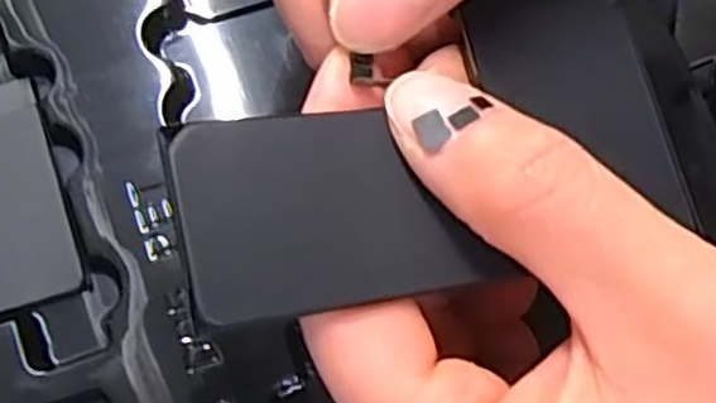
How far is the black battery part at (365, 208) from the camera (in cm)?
13.3
